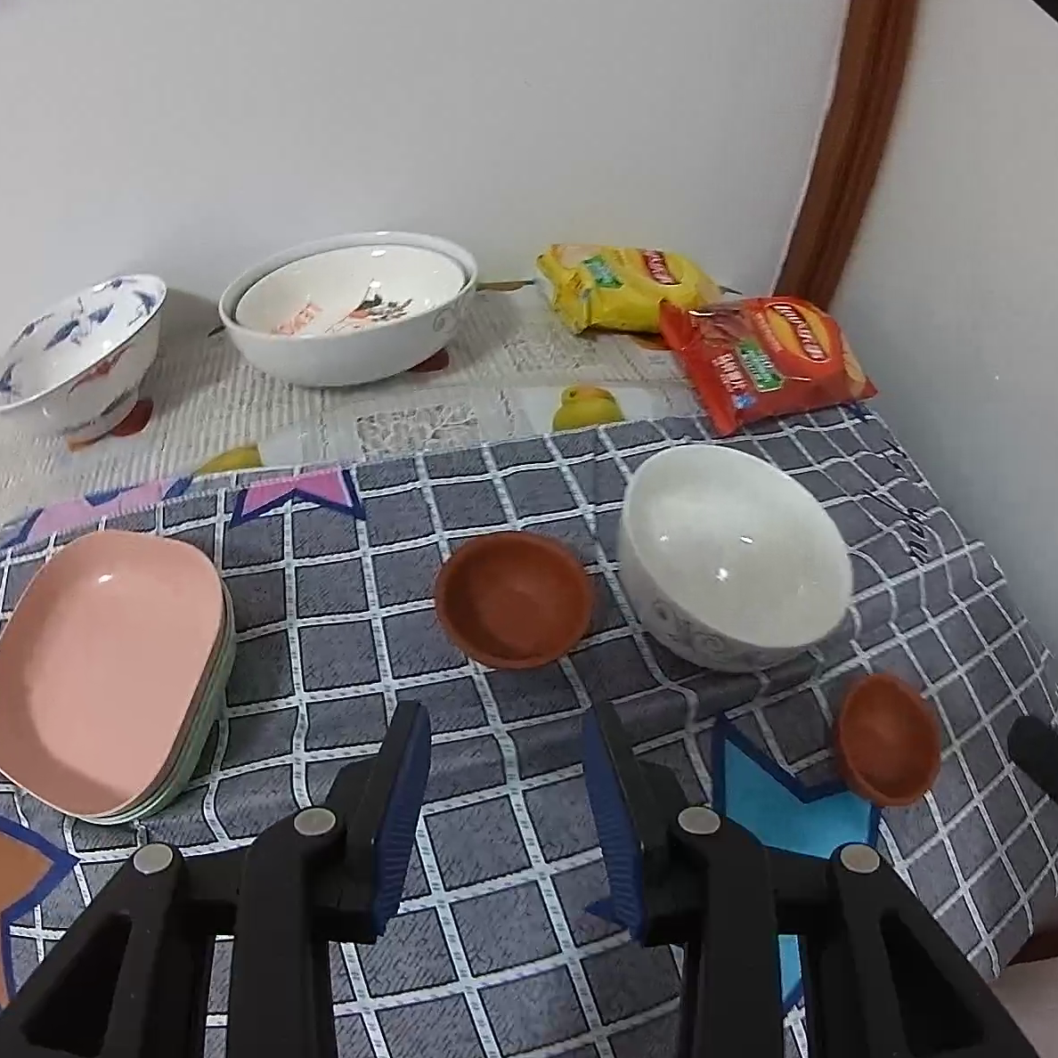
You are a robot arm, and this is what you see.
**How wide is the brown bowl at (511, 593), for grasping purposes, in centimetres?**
about 7.2 cm

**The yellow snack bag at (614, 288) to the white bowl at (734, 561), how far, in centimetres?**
about 26.6 cm

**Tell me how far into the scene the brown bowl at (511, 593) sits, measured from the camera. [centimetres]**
about 26.9 cm

